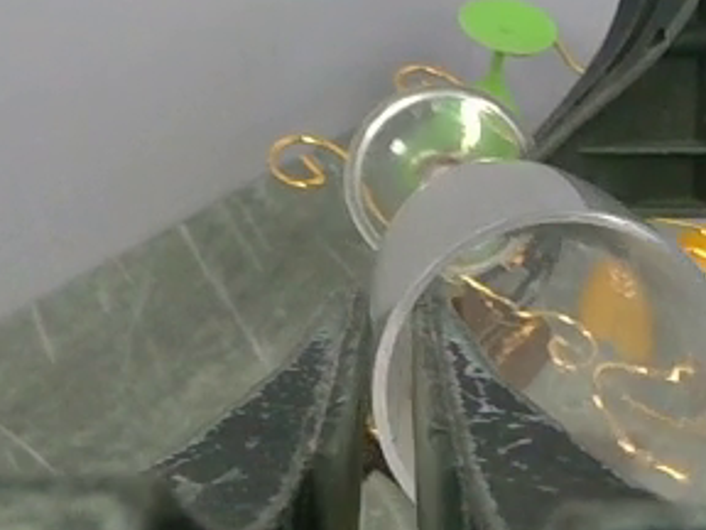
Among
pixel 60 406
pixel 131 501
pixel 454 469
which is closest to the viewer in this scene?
pixel 131 501

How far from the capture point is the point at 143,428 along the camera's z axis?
2.400 feet

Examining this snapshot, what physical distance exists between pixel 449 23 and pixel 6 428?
1.903 feet

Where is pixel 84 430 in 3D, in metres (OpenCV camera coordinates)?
(-0.196, 0.120, 0.723)

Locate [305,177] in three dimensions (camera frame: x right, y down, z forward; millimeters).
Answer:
(-46, -86, 943)

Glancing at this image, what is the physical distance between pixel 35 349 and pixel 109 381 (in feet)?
0.212

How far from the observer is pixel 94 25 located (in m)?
0.659

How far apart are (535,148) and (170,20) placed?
44.9 centimetres

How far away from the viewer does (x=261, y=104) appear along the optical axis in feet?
2.824

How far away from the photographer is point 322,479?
0.081m

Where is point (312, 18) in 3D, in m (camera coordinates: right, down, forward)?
(-0.035, -0.217, 0.834)

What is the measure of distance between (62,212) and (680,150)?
54.5 cm

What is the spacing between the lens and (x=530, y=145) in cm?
33.8

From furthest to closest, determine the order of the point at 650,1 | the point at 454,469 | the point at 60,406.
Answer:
1. the point at 60,406
2. the point at 650,1
3. the point at 454,469

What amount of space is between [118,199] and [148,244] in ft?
0.222

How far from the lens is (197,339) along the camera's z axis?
792 millimetres

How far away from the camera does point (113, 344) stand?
777 millimetres

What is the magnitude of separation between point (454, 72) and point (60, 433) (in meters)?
0.580

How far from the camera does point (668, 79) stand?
13.04 inches

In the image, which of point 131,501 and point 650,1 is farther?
point 650,1

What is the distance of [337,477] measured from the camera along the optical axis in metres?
0.083

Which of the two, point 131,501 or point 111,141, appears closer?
point 131,501
